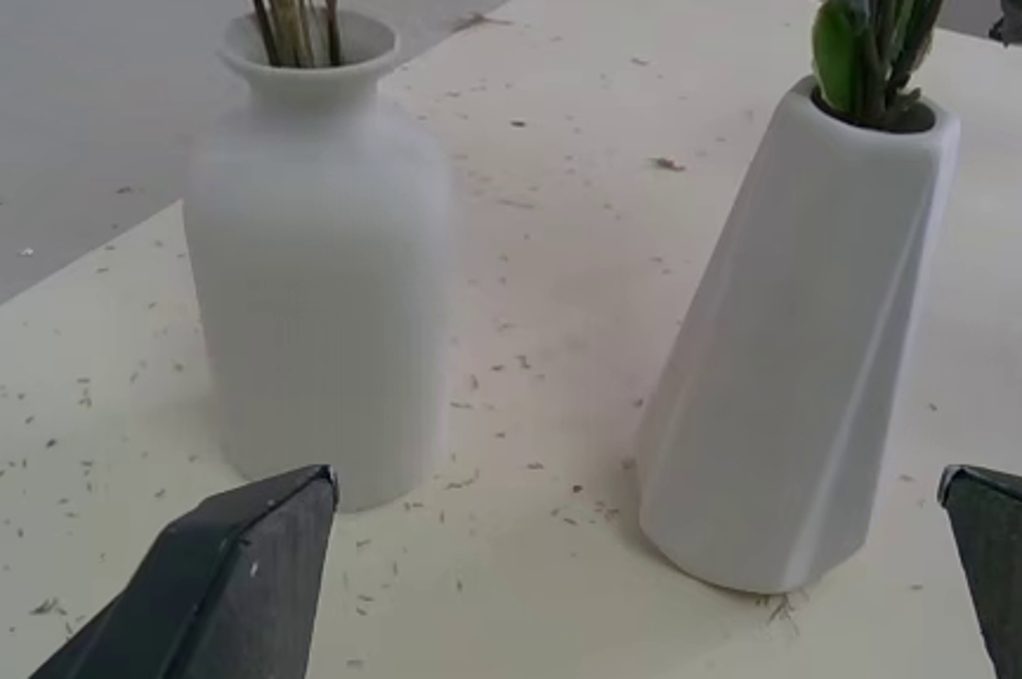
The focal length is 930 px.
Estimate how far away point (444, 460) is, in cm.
31.9
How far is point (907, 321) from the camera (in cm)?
23.6
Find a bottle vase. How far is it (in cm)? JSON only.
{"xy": [312, 253], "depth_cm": 23.5}
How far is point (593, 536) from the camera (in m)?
0.30
